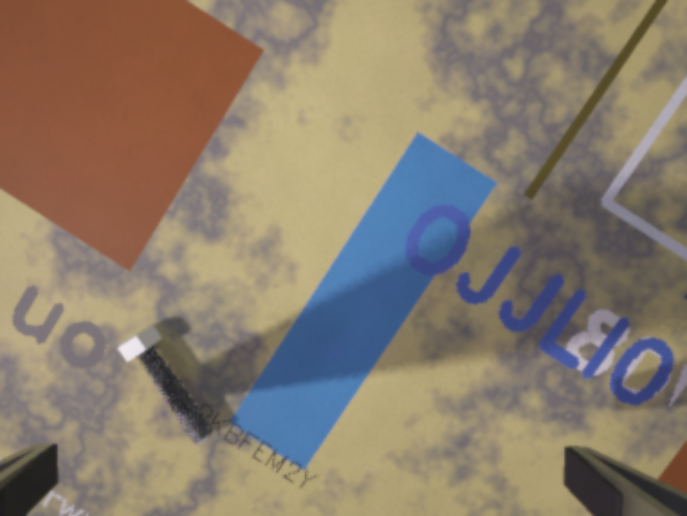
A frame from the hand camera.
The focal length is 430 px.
What's the camera's distance to the bolt at [166, 383] (cm)? Tell me briefly. -> Somewhere near 10.5 centimeters.
What's the camera's distance to the point at [211, 204] (cm)? Tell me briefly. -> Somewhere near 10.8 centimeters.
What's the camera's distance to the point at [67, 0] (cm)? Tell me briefly. -> Somewhere near 10.1 centimeters.
What's the camera's distance to the point at [54, 161] (cm)? Tell me briefly. -> Somewhere near 10.5 centimeters.
